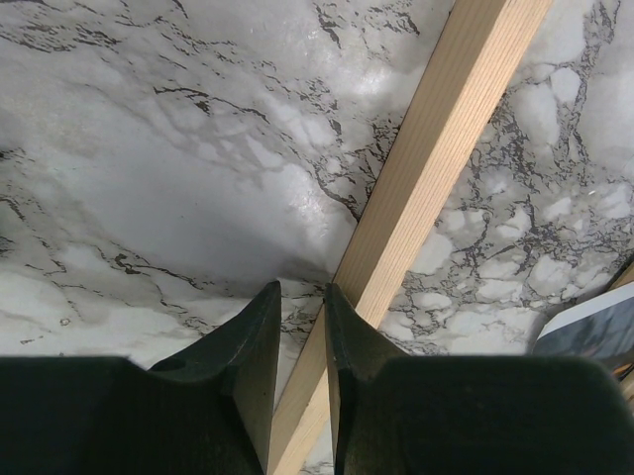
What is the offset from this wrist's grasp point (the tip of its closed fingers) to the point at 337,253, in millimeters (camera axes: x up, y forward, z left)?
(14, 3, -13)

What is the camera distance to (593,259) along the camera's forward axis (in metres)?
0.219

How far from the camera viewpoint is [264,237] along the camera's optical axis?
13.7 centimetres

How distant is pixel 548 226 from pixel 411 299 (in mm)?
76

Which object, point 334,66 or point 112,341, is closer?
point 334,66

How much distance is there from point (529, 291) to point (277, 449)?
6.21 inches

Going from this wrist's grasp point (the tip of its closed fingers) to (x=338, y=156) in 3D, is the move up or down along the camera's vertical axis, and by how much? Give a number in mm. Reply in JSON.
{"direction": "up", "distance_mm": 47}

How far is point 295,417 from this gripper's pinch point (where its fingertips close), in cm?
6.8

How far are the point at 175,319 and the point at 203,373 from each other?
0.085 metres

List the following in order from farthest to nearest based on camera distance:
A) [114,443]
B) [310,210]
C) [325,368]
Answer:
[325,368], [310,210], [114,443]

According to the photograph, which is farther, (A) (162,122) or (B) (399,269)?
(B) (399,269)

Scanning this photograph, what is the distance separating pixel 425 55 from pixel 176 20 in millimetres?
72

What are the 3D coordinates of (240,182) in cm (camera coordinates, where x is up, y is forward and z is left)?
(1.9, 12.2, 2.5)

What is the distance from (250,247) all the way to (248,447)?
6.9 centimetres

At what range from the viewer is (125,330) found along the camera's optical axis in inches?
5.47

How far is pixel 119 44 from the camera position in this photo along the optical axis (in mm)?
92

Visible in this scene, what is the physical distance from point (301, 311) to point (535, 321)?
15.8cm

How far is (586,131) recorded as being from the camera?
16.0 cm

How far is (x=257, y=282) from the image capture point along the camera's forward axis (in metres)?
0.147

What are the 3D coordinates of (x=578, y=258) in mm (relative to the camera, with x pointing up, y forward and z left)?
(-9, 212, -142)

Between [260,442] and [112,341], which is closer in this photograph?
[260,442]

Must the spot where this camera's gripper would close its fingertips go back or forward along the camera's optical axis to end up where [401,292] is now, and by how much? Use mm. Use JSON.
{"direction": "forward", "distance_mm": 29}

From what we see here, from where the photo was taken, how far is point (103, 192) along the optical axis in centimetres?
11.0

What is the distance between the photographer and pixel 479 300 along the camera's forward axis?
0.203 metres

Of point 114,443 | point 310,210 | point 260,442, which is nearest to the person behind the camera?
point 114,443

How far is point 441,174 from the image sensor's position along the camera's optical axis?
12.2cm

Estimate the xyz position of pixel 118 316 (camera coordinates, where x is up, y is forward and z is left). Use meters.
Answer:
(-0.026, 0.135, 0.071)
